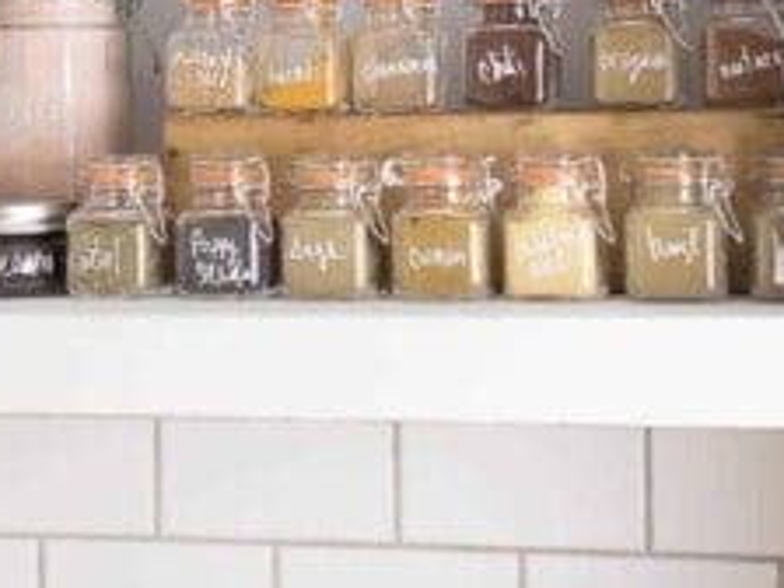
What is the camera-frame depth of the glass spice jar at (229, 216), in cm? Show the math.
Opposite edges: (223, 156), (223, 294)
Actual size across the view: about 8.9 cm
Size in the image = 294 - 156 = 138 px
Focal length: about 2290 px
Distance = focal length * actual size / size in the image = 2290 * 8.9 / 138 = 147.7 cm
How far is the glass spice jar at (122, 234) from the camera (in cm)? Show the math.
Opposite edges: (116, 156), (116, 296)
Actual size across the view: about 9.1 cm
Size in the image = 296 - 156 = 140 px
Distance = focal length * actual size / size in the image = 2290 * 9.1 / 140 = 148.8 cm
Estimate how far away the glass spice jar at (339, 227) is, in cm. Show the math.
Opposite edges: (331, 157), (331, 299)
Actual size across the view: about 9.1 cm
Size in the image = 299 - 157 = 142 px
Distance = focal length * actual size / size in the image = 2290 * 9.1 / 142 = 146.8 cm
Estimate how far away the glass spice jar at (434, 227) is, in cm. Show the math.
Opposite edges: (441, 154), (441, 300)
Actual size across the view: about 9.2 cm
Size in the image = 300 - 154 = 146 px
Distance = focal length * actual size / size in the image = 2290 * 9.2 / 146 = 144.3 cm
